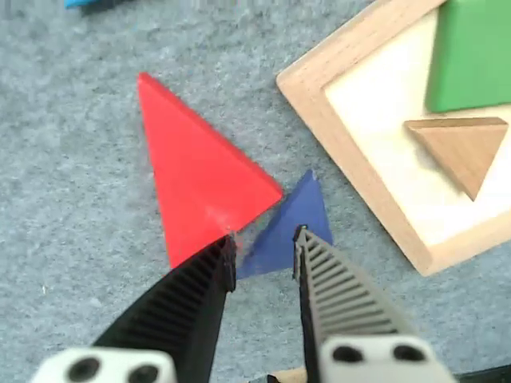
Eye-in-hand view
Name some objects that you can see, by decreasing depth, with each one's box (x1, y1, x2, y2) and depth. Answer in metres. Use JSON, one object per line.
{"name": "blue triangle block", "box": [236, 170, 333, 279], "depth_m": 0.160}
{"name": "red triangle block", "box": [138, 73, 283, 267], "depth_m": 0.137}
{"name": "brown wooden triangle block", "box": [405, 117, 508, 200], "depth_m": 0.129}
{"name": "wooden puzzle tray", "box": [277, 0, 511, 275], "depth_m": 0.123}
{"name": "green block", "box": [426, 0, 511, 113], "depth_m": 0.112}

